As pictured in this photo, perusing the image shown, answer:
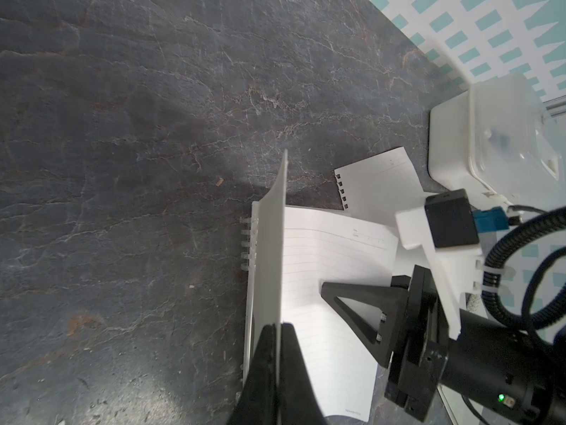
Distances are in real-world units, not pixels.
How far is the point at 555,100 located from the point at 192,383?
928 millimetres

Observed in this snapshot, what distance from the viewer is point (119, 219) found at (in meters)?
0.18

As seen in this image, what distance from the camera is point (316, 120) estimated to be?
11.81 inches

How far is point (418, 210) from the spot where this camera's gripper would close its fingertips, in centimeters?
13.9

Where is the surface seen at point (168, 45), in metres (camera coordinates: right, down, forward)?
(-0.103, -0.140, 0.205)

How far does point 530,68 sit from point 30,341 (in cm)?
87.3

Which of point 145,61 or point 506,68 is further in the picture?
point 506,68

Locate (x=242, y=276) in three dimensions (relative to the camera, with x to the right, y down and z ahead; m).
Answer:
(-0.040, 0.057, 0.228)

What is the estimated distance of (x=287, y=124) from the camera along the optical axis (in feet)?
0.90

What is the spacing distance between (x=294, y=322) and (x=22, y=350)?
0.20 meters

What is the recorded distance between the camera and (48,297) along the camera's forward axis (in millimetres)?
152

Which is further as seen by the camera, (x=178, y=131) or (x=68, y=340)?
(x=178, y=131)

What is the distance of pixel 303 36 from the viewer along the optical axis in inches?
11.75

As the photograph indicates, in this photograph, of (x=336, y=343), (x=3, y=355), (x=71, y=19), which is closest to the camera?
(x=3, y=355)

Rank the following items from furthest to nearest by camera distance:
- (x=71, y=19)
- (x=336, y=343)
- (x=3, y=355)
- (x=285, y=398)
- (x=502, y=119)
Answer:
1. (x=502, y=119)
2. (x=336, y=343)
3. (x=71, y=19)
4. (x=3, y=355)
5. (x=285, y=398)

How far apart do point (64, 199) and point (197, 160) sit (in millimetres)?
99

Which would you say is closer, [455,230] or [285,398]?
[285,398]

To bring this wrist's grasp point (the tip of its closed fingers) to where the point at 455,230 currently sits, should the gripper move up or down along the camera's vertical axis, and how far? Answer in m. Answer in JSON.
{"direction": "up", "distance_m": 0.037}

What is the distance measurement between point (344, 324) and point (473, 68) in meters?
0.62

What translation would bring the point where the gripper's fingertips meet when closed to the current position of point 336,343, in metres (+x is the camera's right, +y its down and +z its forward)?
(0.061, 0.082, 0.164)

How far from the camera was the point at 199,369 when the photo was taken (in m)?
0.20

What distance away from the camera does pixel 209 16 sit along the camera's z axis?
0.23 metres

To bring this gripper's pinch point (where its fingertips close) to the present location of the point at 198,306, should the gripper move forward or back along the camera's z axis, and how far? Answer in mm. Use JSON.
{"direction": "forward", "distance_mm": 108}

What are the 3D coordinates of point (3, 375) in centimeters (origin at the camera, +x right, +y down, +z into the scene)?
(-16.9, 9.2, 13.9)

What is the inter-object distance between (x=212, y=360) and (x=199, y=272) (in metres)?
0.07

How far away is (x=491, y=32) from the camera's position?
0.46 m

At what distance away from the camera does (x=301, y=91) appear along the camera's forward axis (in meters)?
0.29
